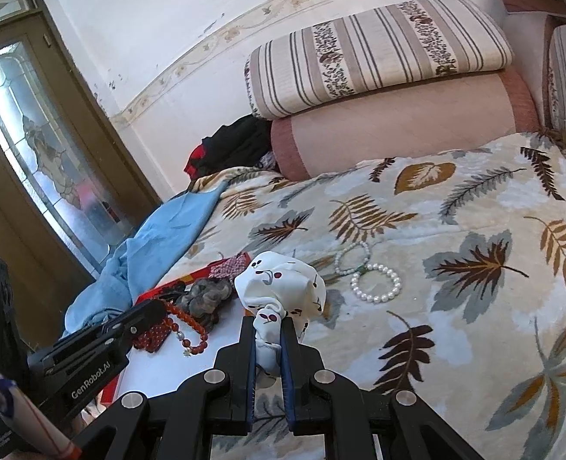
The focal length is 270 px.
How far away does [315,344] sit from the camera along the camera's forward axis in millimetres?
290

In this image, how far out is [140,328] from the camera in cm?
16.5

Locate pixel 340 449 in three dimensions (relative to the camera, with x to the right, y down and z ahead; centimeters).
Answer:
(1.4, 4.8, 4.3)

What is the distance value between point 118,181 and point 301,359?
142.0 centimetres

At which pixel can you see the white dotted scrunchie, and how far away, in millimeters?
[281,290], 120 millimeters

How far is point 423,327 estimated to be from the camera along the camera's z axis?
0.25 m

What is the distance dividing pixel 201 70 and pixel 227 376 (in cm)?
117.1

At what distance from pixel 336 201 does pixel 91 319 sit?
60.0 centimetres

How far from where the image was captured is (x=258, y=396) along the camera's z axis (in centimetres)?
25.1

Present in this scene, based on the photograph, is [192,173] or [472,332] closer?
[472,332]

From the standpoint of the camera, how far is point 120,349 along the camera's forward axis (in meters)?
0.12

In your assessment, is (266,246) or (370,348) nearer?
(370,348)

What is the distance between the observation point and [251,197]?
0.74 metres

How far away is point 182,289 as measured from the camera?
0.44 m

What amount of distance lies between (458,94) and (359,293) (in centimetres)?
55.8

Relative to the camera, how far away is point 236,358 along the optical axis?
0.08 m

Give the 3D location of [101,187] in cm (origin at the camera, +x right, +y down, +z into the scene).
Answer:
(-89.1, -23.3, 108.8)

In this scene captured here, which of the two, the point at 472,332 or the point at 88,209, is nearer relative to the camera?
the point at 472,332
